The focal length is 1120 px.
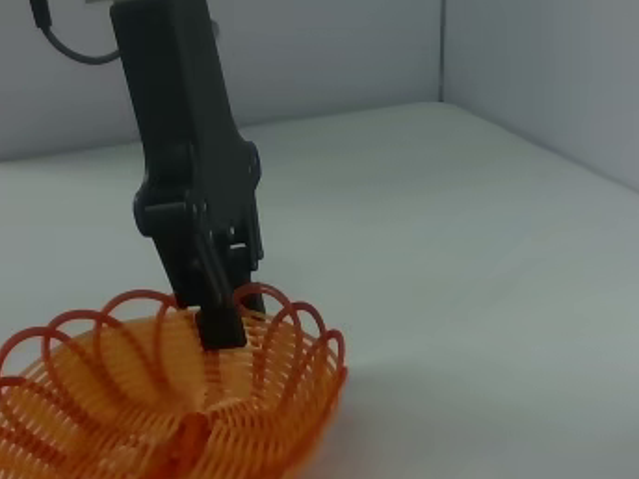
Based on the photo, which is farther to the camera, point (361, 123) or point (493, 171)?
point (361, 123)

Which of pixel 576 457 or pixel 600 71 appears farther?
pixel 600 71

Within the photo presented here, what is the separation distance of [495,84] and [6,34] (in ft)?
1.185

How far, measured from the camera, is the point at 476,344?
0.542 meters

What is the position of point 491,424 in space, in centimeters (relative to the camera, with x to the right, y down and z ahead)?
(7.3, 7.8, 47.4)

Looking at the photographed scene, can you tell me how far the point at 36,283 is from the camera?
62.9 cm

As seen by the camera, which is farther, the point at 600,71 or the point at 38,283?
the point at 600,71

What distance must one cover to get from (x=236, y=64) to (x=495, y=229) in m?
0.287

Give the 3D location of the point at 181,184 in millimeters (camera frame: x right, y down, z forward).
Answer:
(-51, -20, 417)

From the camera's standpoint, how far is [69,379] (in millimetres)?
470

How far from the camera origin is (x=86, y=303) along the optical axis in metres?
0.600

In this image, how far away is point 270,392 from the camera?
45.9 centimetres

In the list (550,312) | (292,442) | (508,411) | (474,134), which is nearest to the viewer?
(292,442)

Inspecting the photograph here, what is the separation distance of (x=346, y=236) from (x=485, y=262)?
0.298 feet

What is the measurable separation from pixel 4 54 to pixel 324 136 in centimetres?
24.1

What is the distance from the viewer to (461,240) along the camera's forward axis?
2.186 feet

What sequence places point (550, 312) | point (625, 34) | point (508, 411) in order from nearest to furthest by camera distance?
point (508, 411) → point (550, 312) → point (625, 34)

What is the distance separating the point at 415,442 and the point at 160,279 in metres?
0.218

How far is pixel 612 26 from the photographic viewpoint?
720 mm

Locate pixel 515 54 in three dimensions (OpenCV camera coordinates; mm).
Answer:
(143, -134, 832)

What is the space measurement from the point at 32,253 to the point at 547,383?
12.79 inches

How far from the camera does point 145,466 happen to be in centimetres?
44.1

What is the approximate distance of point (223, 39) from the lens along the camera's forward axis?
862mm
